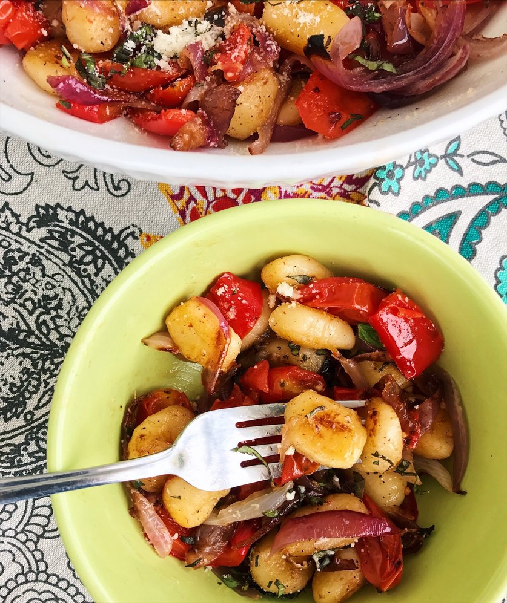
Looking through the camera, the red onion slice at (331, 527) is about 30.2 centimetres away.
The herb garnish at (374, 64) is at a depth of 29.5 centimetres.
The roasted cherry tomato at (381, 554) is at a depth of 30.8 centimetres.
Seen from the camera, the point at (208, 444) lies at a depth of 31.2 centimetres.
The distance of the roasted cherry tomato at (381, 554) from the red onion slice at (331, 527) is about 2.2 centimetres.
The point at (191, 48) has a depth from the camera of 29.5 centimetres.
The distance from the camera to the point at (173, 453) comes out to 30.7 centimetres.
